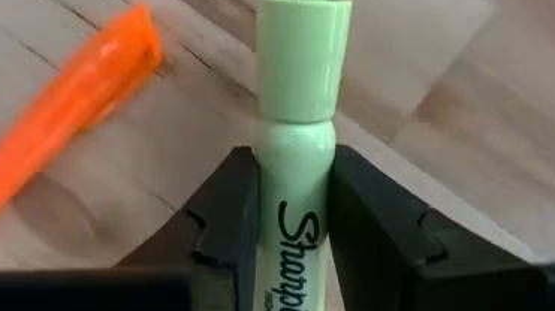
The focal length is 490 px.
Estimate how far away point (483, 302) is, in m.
0.044
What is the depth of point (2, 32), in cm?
11.7
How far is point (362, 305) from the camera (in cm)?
7.7
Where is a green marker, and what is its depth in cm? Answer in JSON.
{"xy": [304, 17], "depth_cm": 8.7}
